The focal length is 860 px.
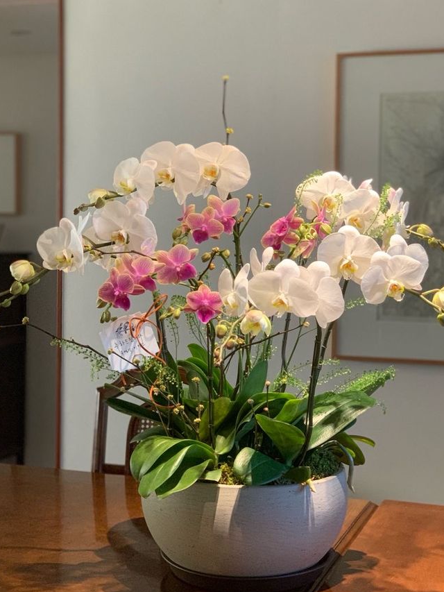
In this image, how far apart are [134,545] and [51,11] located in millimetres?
3090

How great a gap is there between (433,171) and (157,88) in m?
1.18

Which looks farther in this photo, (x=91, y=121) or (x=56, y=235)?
(x=91, y=121)

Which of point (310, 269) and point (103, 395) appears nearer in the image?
point (310, 269)

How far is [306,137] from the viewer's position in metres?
3.43

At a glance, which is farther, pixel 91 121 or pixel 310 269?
pixel 91 121

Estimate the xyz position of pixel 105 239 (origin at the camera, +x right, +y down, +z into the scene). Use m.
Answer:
(-0.17, -0.08, 1.24)

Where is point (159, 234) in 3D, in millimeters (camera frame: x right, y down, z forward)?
(-260, -253, 3572)

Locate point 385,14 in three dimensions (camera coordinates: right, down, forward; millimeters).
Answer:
(629, -1085, 3319)

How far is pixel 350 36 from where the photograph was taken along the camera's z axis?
3357mm

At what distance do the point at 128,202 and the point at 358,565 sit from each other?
2.47ft

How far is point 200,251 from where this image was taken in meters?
3.48

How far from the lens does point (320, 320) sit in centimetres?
117

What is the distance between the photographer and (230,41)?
3.48 m

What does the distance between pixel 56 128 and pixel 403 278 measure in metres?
4.12

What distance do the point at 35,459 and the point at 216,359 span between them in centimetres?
418

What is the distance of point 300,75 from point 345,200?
226cm

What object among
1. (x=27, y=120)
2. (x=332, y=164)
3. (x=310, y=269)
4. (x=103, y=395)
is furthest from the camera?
(x=27, y=120)

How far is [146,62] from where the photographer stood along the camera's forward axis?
358 centimetres

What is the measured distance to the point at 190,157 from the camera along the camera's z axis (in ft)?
4.21

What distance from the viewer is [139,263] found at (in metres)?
1.21

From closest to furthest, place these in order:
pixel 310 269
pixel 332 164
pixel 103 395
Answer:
pixel 310 269
pixel 103 395
pixel 332 164

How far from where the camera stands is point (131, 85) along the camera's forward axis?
11.8 ft
